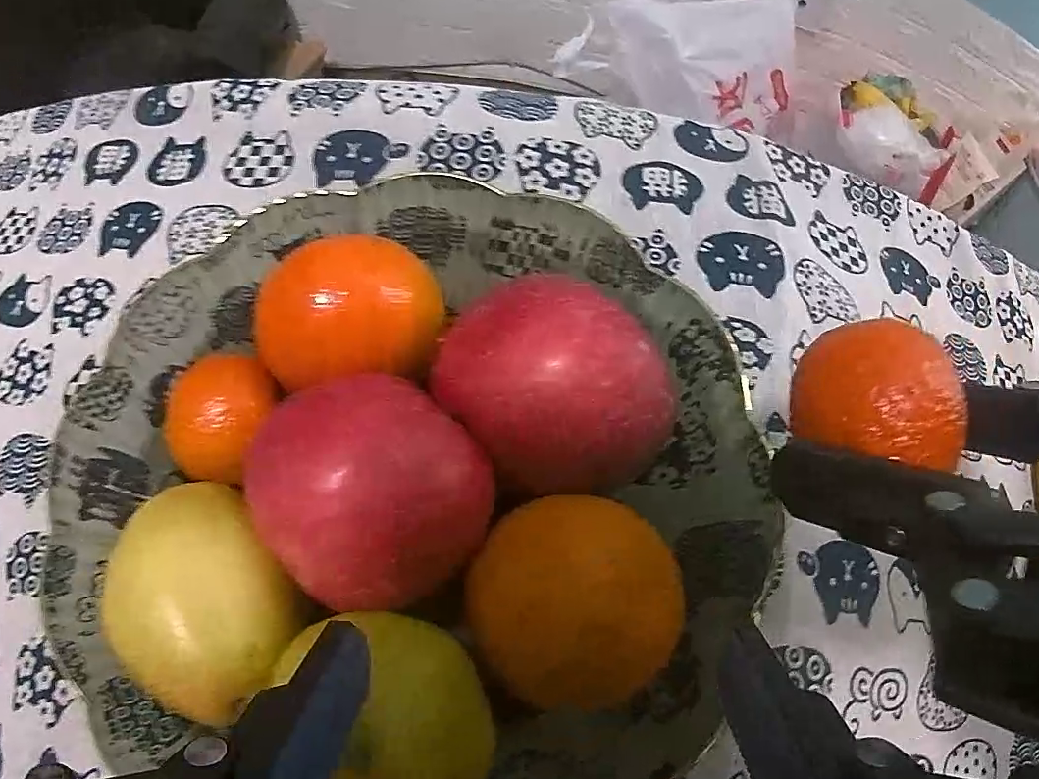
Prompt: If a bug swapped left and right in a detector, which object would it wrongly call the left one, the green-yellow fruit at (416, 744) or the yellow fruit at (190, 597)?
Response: the green-yellow fruit

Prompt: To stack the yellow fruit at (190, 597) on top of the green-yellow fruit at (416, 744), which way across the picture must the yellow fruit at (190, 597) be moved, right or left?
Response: right

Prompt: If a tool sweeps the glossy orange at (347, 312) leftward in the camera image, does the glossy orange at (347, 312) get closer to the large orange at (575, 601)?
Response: no

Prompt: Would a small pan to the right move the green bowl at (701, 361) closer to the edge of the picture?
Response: no

